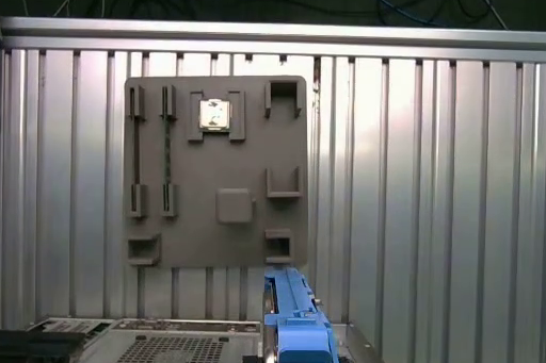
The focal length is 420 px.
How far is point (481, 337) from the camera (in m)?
0.497
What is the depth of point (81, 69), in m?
0.486
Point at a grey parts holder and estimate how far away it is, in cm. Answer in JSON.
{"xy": [228, 151], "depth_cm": 47.9}
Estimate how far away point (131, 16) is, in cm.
133.0
